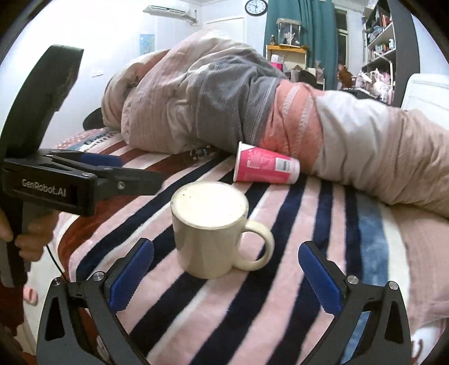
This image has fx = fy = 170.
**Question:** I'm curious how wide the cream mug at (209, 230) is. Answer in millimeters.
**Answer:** The cream mug at (209, 230): about 83 millimeters.

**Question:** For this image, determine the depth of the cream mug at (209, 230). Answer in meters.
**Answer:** Estimated at 0.149 meters.

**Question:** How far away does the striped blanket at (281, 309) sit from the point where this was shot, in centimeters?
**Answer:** It's 15.5 centimeters away.

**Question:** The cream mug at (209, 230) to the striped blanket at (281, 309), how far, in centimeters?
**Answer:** 12.6 centimeters or so.

